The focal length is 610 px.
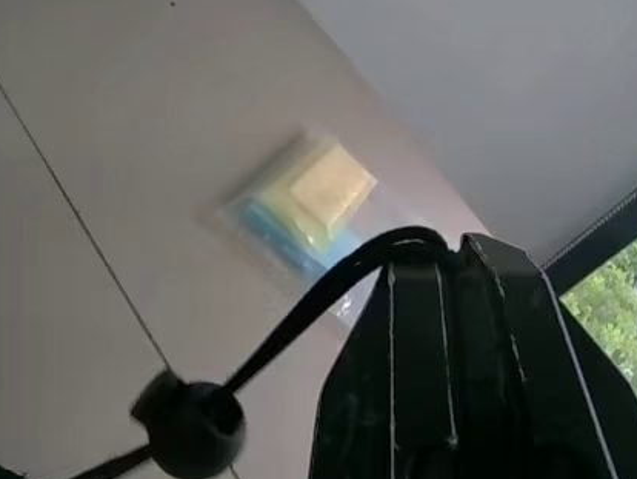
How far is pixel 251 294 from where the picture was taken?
345 millimetres

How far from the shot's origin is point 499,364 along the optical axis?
67mm

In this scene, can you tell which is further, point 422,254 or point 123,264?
point 123,264

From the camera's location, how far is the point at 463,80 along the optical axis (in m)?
0.805

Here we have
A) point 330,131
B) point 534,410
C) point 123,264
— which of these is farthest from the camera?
point 330,131

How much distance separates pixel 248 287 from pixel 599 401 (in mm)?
295

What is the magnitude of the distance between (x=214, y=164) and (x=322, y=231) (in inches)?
3.32

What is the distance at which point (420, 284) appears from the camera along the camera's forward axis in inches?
3.08

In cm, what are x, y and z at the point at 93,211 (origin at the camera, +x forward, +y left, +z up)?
(31.9, 11.3, 1.5)

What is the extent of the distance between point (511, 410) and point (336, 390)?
1.9 centimetres

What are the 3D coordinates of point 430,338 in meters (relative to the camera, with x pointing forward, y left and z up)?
(0.068, -0.013, -0.011)

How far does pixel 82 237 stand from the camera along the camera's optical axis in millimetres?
304

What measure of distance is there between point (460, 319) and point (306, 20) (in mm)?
725

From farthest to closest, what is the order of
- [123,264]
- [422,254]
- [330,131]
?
[330,131] → [123,264] → [422,254]

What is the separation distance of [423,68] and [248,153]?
0.447 metres

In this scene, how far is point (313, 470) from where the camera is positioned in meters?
0.061

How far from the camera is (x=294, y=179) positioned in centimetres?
44.9

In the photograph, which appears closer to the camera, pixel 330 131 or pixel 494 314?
pixel 494 314

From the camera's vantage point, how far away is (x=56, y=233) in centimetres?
29.7

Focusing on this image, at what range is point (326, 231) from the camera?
0.422 metres

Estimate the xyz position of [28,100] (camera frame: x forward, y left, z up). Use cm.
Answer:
(34.1, 15.7, 7.6)

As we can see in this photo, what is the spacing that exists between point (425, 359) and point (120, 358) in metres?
0.231
